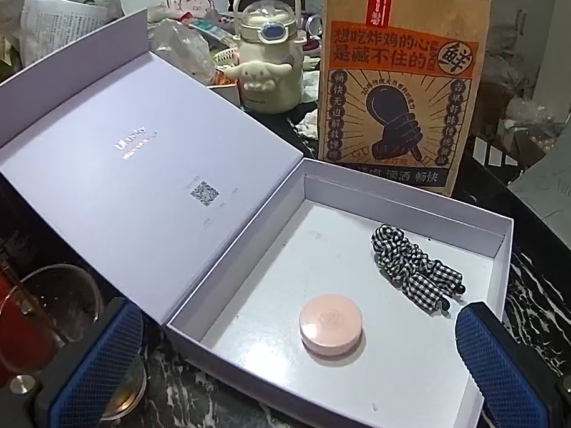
Would a person carrying the lilac box at x=201, y=215 over to the pink round compact have to move it toward the right or the left side of the photo?
Answer:
right
To bring the brown paper bag at x=402, y=55 to the lilac box at x=201, y=215, is the motion to the right or to the left in the image?
Answer:
left
Is a finger opening of 1.9 centimetres too small for the pink round compact? (Y/N)
Answer:
Y.
When the brown paper bag at x=402, y=55 is moved to the lilac box at x=201, y=215, is the motion up or down in the image?
Answer:
down
Tell me whether the brown paper bag at x=402, y=55 needs to go down or up in the image to reach the pink round compact.
Answer:
down
